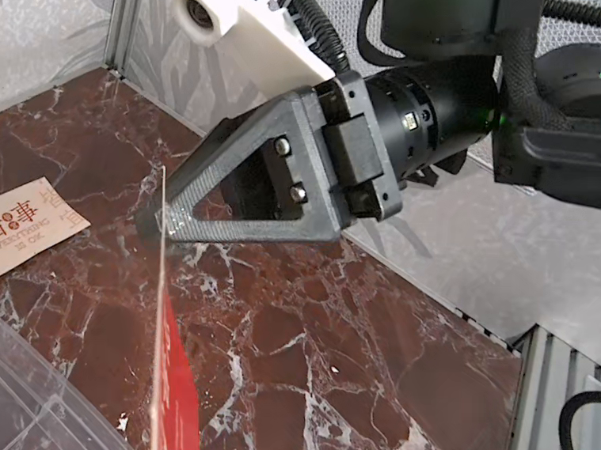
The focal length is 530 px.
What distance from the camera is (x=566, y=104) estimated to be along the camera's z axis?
29.0cm

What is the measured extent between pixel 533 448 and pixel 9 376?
545 mm

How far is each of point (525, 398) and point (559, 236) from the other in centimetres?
18.8

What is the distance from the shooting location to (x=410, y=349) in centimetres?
69.3

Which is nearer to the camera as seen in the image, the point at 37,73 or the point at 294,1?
the point at 294,1

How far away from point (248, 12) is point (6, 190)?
1.499ft

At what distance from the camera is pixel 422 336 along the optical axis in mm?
715

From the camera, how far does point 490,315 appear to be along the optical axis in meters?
0.846

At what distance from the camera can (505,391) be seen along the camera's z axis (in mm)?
716

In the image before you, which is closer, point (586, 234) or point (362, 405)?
point (362, 405)

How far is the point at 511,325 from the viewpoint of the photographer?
83.9cm

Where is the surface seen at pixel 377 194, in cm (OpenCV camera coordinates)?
(3.1, -1.3, 25.5)

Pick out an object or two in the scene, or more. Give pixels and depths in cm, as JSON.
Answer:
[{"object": "desk", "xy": [301, 372], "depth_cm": 59.7}]

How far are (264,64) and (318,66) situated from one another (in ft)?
0.096

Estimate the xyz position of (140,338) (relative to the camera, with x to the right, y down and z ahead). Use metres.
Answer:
(-0.165, 0.110, 0.531)

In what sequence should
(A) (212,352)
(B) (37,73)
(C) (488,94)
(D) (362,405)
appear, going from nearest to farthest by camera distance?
(C) (488,94), (A) (212,352), (D) (362,405), (B) (37,73)

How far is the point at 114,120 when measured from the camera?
2.433ft

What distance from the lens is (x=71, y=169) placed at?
2.094 feet
